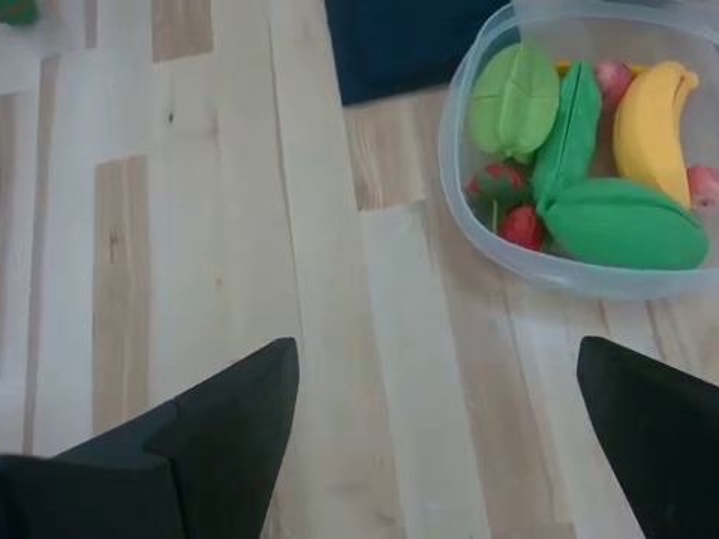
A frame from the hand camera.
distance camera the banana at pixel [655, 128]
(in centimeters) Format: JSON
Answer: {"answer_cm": 25.9}
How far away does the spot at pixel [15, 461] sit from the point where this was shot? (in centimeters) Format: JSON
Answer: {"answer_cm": 3.9}
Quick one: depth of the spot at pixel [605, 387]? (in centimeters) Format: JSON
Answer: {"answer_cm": 9.1}
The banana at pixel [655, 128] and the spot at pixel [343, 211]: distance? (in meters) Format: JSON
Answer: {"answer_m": 0.188}
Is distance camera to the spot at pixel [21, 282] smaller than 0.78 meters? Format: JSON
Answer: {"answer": true}
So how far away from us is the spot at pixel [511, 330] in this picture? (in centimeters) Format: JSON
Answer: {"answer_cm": 27.9}
